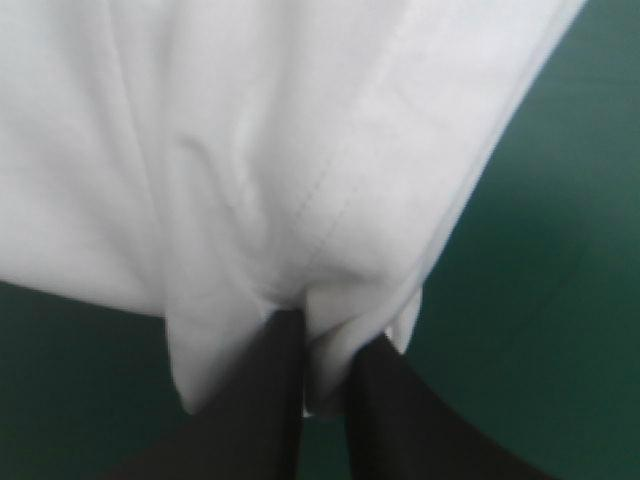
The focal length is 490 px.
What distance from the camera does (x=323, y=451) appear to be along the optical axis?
139mm

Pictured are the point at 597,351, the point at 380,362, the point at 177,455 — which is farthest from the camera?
the point at 597,351

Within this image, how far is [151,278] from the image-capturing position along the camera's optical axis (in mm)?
121

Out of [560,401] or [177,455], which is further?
[560,401]

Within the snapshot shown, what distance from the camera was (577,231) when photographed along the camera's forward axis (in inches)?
4.28

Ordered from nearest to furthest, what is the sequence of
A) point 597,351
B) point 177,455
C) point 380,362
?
point 177,455 < point 380,362 < point 597,351

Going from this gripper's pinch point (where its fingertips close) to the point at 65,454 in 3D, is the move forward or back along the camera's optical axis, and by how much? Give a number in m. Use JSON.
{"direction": "forward", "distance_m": 0.024}

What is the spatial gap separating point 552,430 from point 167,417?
4.09 inches

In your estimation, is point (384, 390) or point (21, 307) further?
point (21, 307)

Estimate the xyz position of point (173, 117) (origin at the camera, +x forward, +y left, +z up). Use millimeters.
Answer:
(103, 30, 21)

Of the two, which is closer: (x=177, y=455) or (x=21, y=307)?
(x=177, y=455)

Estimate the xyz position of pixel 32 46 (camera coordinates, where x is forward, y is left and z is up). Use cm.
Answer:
(10.1, 5.8, 3.5)

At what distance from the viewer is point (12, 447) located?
0.483ft

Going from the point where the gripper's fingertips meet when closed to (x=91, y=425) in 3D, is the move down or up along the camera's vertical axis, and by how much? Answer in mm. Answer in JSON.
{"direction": "down", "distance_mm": 27}

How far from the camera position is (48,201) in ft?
0.375

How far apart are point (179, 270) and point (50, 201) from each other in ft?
0.109

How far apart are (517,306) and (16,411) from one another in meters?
0.139

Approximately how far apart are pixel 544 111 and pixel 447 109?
19 millimetres

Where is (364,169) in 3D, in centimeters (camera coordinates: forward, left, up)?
(10.2, -0.9, 1.0)

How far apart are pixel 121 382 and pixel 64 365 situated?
0.016 metres

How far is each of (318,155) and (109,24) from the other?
0.048 metres

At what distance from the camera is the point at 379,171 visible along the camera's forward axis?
0.338ft

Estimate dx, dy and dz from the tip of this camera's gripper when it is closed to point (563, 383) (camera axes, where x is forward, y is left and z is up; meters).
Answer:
(0.003, -0.060, -0.010)

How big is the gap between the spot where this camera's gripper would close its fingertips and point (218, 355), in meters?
0.026

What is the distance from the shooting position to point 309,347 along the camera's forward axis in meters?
0.111

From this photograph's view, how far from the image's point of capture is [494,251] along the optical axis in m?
0.112

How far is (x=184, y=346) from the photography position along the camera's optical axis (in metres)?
0.123
